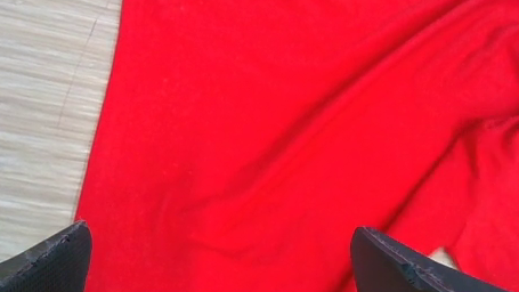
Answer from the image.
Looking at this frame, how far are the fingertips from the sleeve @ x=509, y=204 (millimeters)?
about 419 mm

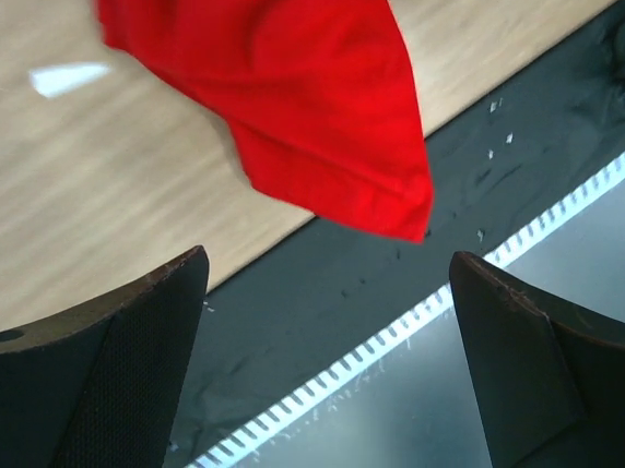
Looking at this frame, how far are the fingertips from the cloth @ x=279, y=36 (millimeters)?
about 131 mm

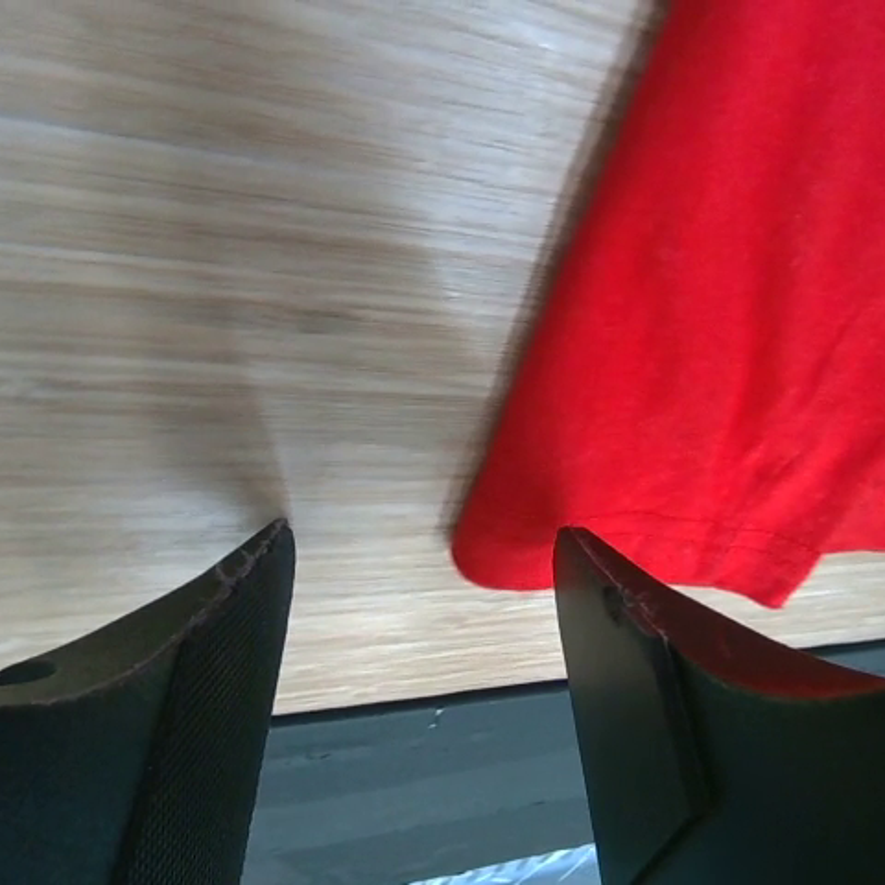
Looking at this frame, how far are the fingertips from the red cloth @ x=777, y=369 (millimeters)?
about 85 mm

